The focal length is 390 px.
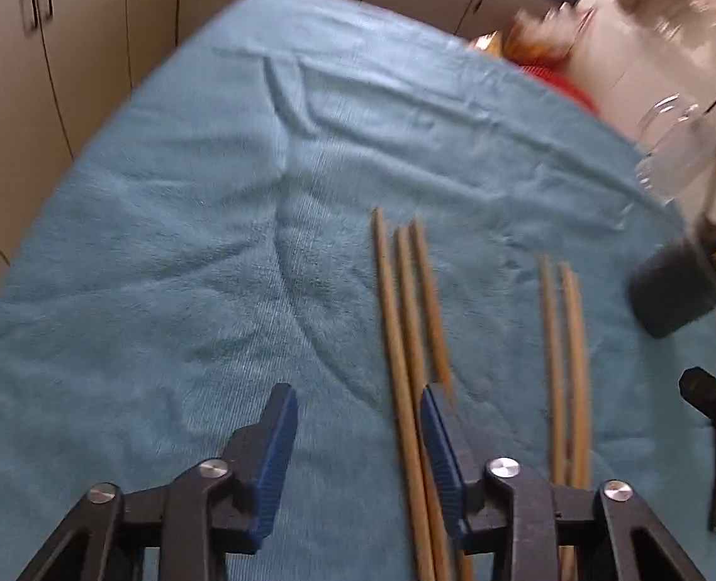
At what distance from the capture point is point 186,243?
0.630 ft

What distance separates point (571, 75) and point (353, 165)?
1158mm

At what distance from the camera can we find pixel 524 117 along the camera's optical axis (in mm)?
383

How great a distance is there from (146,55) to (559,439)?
1.61 metres

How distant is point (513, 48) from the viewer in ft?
3.32

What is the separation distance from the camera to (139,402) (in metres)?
0.15

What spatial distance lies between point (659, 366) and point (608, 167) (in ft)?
0.88

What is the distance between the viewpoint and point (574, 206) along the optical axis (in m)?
0.33

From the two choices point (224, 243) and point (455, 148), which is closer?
point (224, 243)

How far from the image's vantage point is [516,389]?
0.693 feet

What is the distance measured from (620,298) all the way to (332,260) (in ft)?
0.85

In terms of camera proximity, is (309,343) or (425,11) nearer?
(309,343)

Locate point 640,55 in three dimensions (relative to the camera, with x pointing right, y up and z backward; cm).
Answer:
(72.7, 61.0, -65.4)

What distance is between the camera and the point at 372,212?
240 millimetres

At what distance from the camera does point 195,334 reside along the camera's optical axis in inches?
6.78

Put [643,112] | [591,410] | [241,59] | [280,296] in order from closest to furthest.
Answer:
[280,296], [591,410], [241,59], [643,112]

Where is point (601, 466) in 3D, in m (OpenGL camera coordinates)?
(0.163, -0.117, -0.202)

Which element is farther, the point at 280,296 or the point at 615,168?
the point at 615,168

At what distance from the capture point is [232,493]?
2.85 inches

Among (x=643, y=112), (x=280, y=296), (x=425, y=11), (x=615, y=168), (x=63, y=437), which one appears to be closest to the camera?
(x=63, y=437)

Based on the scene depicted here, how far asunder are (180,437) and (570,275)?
28.8cm

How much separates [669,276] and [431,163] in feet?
0.74

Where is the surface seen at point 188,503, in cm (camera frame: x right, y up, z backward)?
(-3.4, -4.3, -6.4)
